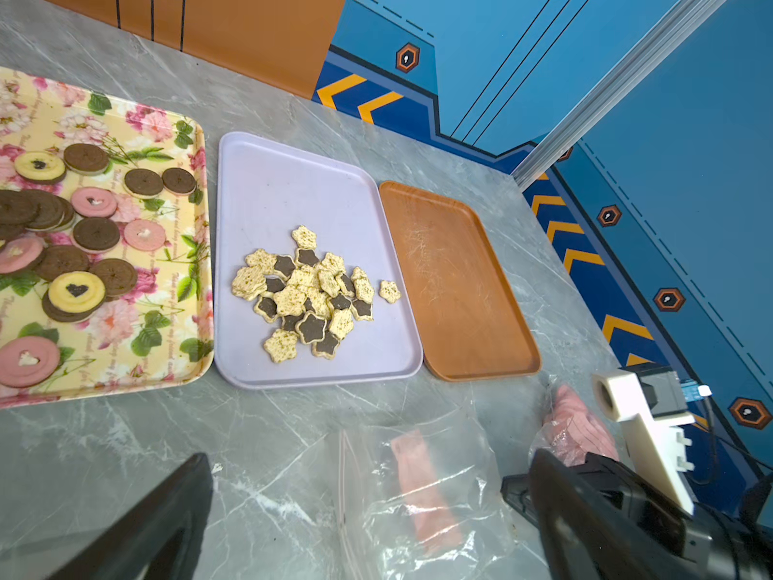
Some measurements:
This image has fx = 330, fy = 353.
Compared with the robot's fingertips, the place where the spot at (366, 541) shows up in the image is lower.
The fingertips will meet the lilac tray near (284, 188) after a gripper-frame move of 11.3cm left, 0.3cm up and 36.1cm forward.
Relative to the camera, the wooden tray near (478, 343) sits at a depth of 44.5cm.
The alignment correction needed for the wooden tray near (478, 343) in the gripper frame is 14.4cm right and 18.0cm down.
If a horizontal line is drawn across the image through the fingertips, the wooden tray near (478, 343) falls above it.
